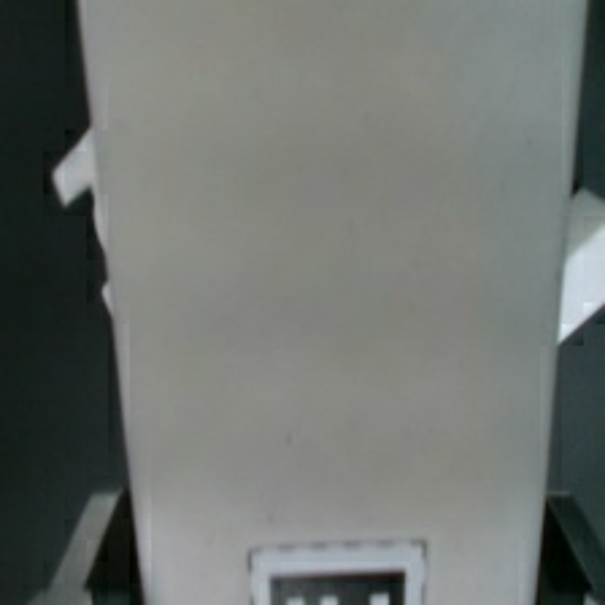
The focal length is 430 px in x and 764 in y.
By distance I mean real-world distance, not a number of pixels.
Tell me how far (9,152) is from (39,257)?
31mm

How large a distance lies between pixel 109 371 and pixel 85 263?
0.113 ft

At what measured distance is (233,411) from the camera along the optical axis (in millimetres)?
71

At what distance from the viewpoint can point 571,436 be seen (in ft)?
0.798

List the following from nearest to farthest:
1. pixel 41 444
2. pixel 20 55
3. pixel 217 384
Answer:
pixel 217 384
pixel 20 55
pixel 41 444

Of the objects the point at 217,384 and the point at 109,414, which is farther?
the point at 109,414

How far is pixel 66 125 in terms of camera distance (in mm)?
208

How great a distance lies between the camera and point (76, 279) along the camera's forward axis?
22.0 cm

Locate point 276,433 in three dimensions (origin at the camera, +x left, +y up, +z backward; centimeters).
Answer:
(0.5, -1.3, -7.2)

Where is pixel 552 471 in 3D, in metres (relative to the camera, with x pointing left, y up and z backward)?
(-0.142, -0.056, -0.247)

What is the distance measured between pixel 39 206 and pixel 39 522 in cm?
10.6

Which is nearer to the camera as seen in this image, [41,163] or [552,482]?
[41,163]

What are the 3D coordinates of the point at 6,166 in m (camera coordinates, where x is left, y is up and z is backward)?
(0.148, 0.036, -0.210)

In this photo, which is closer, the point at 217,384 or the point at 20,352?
the point at 217,384

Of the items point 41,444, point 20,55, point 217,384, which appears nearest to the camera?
point 217,384

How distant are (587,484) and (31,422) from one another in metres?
0.316

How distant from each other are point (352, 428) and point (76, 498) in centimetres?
22.7

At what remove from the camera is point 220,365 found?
0.227 ft

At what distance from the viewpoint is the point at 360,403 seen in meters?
0.070

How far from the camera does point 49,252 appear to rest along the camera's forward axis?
218mm

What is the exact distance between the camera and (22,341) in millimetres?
226

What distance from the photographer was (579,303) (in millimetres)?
199

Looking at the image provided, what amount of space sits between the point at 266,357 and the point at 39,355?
20.9cm
